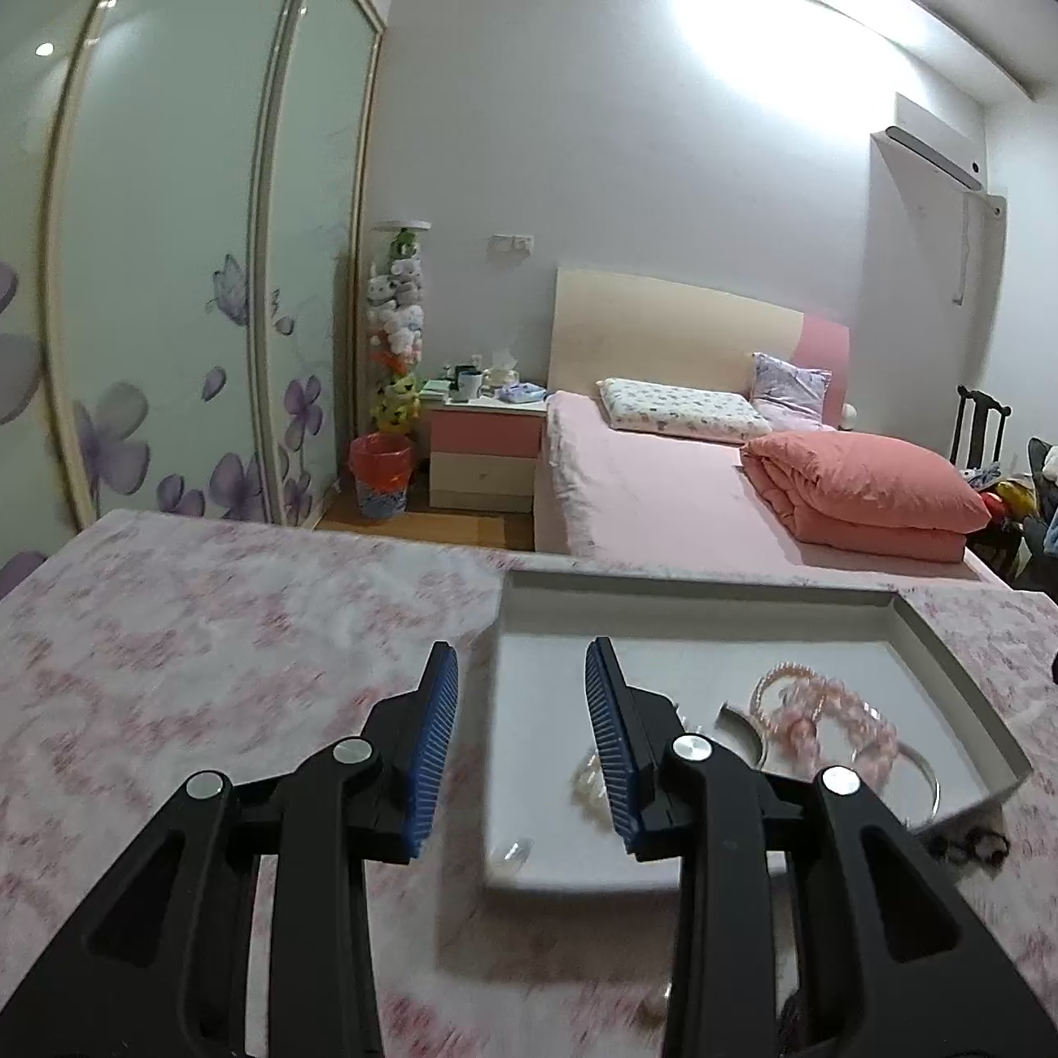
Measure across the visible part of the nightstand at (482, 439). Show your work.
Physical span ≈ 45.8 cm
Edges: (480, 509), (484, 397)
Apparent span = √((484 - 480)² + (509 - 397)²) = 112 px
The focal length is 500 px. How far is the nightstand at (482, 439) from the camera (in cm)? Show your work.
Distance = focal length · physical span / apparent span = 500 · 45.8 / 112 = 204.5 cm
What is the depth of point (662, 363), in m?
2.05
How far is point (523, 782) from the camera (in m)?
0.21
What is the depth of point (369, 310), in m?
1.84
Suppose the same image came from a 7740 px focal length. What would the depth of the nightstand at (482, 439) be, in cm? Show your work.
Distance = focal length · physical span / apparent span = 7740 · 45.8 / 112 = 3165.1 cm
